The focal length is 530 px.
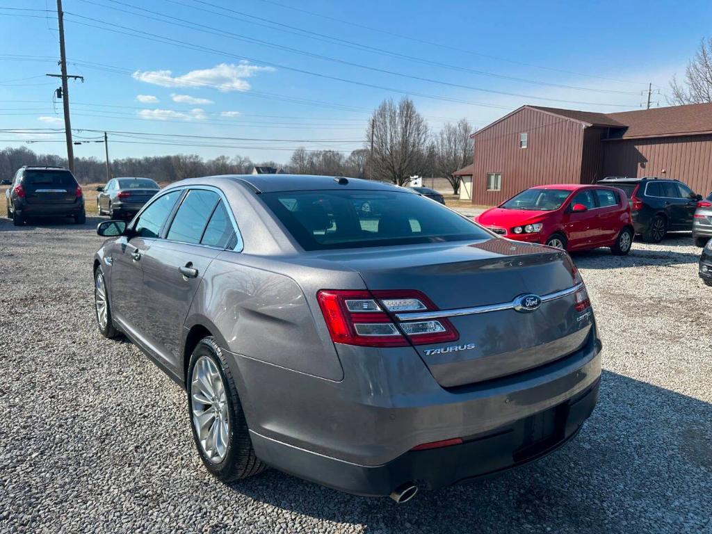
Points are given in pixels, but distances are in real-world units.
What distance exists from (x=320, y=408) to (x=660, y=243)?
47.1ft

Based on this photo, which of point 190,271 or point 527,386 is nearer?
point 527,386

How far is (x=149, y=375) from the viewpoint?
4.23 m

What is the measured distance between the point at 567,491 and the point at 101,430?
2766 millimetres

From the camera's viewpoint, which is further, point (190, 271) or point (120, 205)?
point (120, 205)

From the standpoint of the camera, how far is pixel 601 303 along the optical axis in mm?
6898

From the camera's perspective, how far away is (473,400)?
82.3 inches

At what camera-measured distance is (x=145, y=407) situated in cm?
368

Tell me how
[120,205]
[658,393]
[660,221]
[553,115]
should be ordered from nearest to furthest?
[658,393]
[660,221]
[120,205]
[553,115]

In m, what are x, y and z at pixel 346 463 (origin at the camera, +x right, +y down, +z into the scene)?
(-0.04, 0.77, 2.08)

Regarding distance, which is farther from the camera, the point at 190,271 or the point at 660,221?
the point at 660,221

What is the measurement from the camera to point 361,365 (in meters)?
2.01

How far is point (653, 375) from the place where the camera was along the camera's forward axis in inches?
171

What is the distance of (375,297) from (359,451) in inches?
23.5

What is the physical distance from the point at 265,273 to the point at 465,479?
1.22 meters

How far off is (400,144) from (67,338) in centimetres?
4965

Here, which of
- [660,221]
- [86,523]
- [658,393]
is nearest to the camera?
[86,523]

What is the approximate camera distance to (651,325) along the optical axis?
590 centimetres

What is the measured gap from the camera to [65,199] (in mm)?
17016

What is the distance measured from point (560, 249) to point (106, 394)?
10.7 ft

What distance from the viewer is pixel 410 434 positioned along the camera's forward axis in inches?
79.2

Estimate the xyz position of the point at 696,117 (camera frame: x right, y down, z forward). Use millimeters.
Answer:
(17824, -7811, 27703)

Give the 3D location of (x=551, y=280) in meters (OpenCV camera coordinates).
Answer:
(0.91, 0.06, 2.47)
